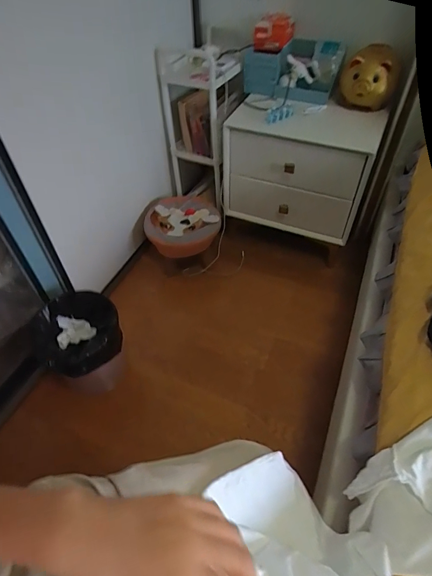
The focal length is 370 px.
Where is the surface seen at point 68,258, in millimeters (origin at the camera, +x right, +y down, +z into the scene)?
(-586, -119, 1459)

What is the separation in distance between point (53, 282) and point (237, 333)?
1.841ft

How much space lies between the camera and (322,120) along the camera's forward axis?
108.5 cm

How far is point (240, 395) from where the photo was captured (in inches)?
41.02

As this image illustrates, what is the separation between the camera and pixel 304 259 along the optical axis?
4.368 ft

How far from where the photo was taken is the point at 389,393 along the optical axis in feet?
1.881

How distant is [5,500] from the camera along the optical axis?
0.867 ft

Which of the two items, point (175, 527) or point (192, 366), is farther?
point (192, 366)

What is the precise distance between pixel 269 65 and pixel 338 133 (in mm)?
285

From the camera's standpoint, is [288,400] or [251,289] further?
[251,289]

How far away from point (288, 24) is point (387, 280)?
82.7cm

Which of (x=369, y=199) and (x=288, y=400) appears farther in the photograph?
(x=369, y=199)

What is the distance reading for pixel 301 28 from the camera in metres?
1.134

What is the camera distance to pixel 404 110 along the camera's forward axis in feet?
3.315

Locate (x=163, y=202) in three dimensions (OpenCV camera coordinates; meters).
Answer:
(-0.186, -0.303, 1.302)

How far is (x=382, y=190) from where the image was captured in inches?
46.74

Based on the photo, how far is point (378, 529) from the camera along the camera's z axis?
457 mm

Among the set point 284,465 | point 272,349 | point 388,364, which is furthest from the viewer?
point 272,349

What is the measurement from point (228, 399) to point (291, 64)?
995 mm

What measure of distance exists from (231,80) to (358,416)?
992 mm

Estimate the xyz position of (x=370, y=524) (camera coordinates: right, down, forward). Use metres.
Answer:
(0.200, 0.305, 0.473)

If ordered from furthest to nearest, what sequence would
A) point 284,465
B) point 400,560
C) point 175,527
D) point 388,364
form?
1. point 388,364
2. point 284,465
3. point 400,560
4. point 175,527

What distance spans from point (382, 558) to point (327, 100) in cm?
111.2
